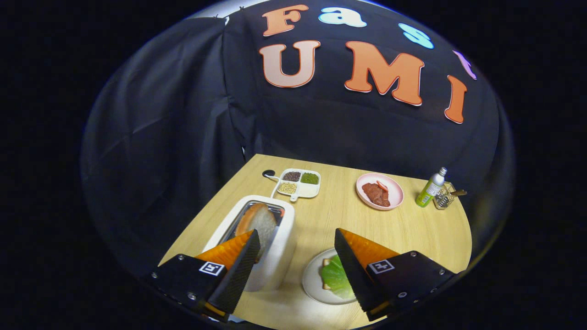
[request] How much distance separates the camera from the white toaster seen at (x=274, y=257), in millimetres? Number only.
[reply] 187
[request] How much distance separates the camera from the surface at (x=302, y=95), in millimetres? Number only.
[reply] 660
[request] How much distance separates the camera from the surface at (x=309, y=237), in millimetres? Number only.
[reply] 385
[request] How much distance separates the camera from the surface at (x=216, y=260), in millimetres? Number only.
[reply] 78
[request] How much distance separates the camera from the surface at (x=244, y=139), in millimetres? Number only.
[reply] 943
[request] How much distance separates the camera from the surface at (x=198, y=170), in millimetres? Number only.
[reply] 768
